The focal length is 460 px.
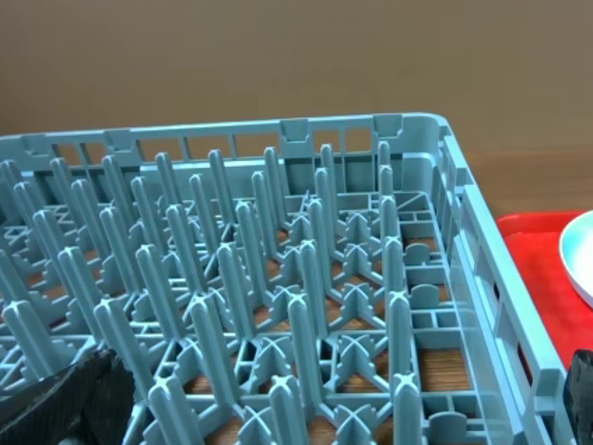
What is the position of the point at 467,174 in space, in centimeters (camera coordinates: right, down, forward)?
(12.0, -3.4, 30.5)

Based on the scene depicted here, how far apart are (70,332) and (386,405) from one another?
24.4 cm

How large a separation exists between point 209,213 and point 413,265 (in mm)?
182

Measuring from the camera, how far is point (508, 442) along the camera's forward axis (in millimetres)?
195

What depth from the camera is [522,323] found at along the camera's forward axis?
0.599ft

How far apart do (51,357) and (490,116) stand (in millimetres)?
532

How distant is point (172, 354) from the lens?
33.0 centimetres

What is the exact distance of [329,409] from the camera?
0.872 ft

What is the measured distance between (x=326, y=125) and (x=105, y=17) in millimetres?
325

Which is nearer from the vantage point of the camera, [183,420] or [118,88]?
[183,420]

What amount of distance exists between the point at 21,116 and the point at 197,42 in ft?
0.907

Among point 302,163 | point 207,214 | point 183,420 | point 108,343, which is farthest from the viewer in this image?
point 302,163

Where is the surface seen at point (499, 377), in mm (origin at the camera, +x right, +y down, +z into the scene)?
(97, 74, 208)

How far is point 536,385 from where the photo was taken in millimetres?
164

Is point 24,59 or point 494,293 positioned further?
point 24,59

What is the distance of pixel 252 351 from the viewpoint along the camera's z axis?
32.1 centimetres

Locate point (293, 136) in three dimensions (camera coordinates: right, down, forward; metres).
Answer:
(-0.002, -0.088, 0.466)

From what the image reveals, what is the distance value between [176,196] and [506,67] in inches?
16.46

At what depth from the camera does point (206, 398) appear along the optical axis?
28.2 centimetres

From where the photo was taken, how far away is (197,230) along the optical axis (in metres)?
0.443

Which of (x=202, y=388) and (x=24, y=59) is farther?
(x=24, y=59)

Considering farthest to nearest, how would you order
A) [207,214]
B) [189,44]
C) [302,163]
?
[189,44]
[302,163]
[207,214]

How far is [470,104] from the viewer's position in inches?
22.09
